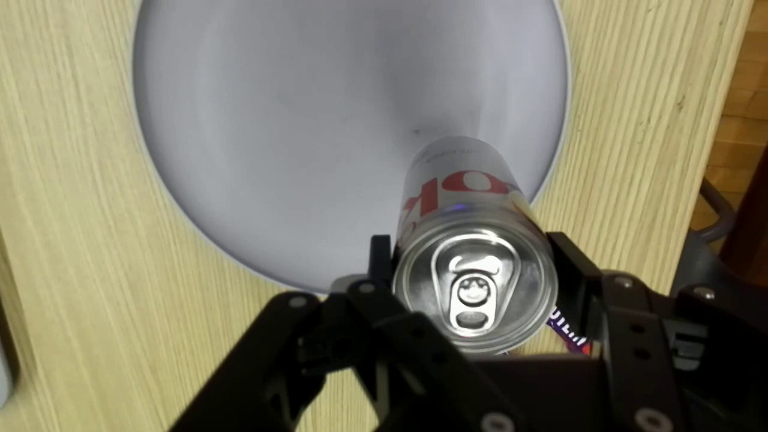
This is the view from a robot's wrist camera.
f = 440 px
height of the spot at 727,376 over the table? 7.9 inches
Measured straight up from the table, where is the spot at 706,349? 7.7 inches
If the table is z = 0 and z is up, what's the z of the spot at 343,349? 7.6 inches
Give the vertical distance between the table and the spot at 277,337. 8.0 inches
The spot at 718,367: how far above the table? 7.8 inches
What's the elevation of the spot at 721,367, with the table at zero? 7.8 inches
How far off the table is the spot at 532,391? 8.7 inches
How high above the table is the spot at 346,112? 0.0 inches
